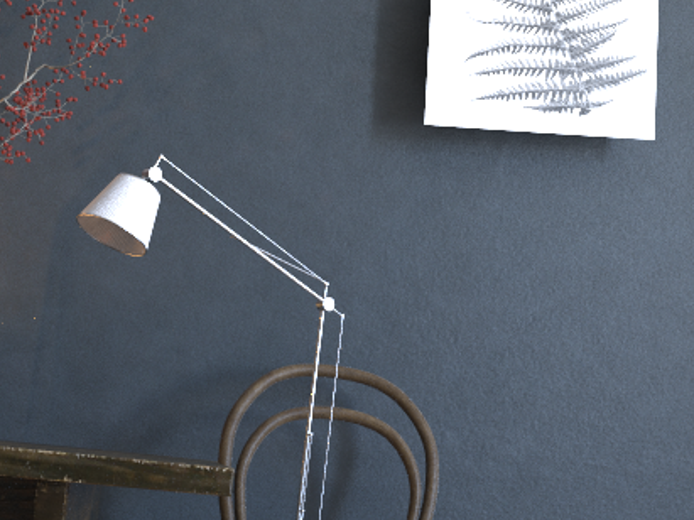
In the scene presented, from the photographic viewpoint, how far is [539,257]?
9.78ft

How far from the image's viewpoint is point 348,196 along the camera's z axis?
2954 mm

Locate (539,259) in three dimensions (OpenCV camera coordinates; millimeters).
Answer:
(385, -1, 2981)

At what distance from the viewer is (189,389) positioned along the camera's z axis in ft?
9.43

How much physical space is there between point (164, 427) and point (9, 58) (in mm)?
759

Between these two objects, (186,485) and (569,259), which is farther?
(569,259)

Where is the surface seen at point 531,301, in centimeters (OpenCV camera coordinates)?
(37, 8, 297)

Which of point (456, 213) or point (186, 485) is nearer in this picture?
point (186, 485)

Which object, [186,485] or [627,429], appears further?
[627,429]

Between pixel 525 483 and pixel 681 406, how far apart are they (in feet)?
1.17

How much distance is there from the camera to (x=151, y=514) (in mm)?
2841

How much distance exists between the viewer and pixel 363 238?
2947mm

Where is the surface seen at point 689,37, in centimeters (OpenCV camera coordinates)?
(72, -47, 307)

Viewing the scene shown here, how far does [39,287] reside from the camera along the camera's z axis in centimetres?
287

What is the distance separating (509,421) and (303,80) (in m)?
0.78

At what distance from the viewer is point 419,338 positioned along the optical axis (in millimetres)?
2936

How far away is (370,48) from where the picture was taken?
2.99 metres

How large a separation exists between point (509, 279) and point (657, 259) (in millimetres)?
315

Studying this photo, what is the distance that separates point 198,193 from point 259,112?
0.65 ft

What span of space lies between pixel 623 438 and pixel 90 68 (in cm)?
127

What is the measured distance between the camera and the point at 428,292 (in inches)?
116
